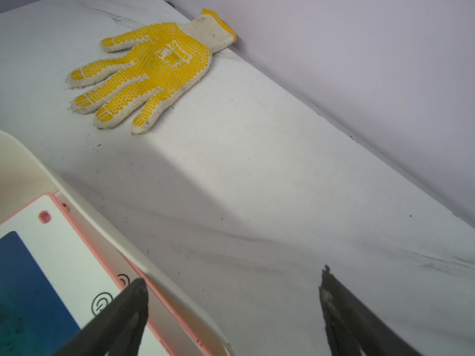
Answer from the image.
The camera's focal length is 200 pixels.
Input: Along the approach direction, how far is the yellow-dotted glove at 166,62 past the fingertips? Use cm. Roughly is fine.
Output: 24
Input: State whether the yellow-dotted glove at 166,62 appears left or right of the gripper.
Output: left
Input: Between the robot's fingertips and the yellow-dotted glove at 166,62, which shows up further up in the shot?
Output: the yellow-dotted glove at 166,62
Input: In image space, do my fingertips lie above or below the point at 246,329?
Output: above
